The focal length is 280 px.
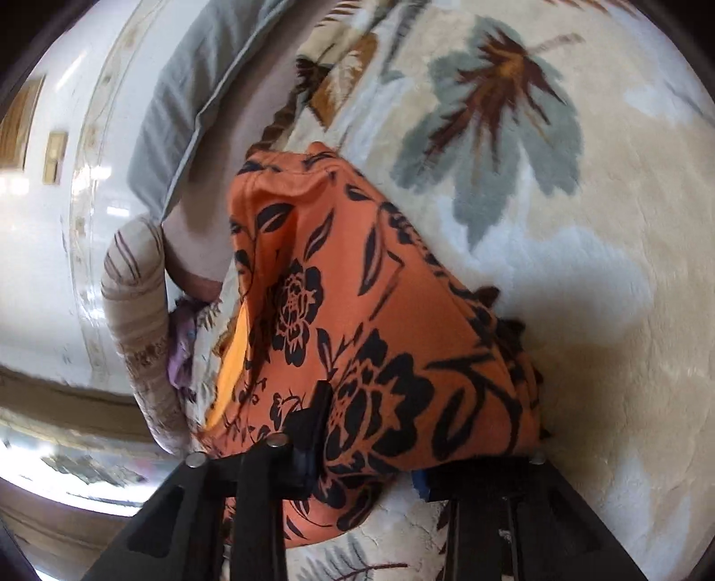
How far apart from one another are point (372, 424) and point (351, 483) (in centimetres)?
3.3

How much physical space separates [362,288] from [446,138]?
0.086 m

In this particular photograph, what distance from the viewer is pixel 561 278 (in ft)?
0.223

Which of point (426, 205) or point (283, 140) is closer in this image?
point (426, 205)

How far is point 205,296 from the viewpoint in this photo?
0.500 m

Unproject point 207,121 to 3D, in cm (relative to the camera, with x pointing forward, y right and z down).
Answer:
(27.7, -22.6, -28.1)

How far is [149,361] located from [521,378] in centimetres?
62.2

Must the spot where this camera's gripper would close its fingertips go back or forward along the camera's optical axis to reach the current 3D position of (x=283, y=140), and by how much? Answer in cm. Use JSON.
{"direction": "forward", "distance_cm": 17.8}

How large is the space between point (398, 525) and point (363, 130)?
248 millimetres

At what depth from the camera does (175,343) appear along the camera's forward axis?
50.4 centimetres

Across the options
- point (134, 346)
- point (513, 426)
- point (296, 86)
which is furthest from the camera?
point (134, 346)

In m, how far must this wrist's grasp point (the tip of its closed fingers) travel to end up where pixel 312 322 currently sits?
0.047

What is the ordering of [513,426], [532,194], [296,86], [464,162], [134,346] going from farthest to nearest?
[134,346], [296,86], [464,162], [532,194], [513,426]

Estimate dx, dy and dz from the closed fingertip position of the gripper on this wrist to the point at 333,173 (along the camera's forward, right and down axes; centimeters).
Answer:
(1.6, -1.8, -11.9)

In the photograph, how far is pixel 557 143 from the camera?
0.066 meters

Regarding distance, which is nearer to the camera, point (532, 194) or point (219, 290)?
point (532, 194)

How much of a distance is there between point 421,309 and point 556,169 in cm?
7.2

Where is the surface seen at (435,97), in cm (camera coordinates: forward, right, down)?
(11.6, 4.1, -12.3)

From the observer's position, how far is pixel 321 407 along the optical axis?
0.095m

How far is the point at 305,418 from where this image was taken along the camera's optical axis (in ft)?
0.289

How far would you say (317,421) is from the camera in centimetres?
8.7

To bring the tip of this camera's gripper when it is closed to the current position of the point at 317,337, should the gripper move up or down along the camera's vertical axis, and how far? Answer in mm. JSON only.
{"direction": "up", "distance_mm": 25}

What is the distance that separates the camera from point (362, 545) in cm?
11.1

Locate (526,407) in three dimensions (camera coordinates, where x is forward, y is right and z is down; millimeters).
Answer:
(61, 44, 25)

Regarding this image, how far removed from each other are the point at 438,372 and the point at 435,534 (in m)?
0.077

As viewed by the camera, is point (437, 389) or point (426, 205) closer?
point (437, 389)

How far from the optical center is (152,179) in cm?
27.6
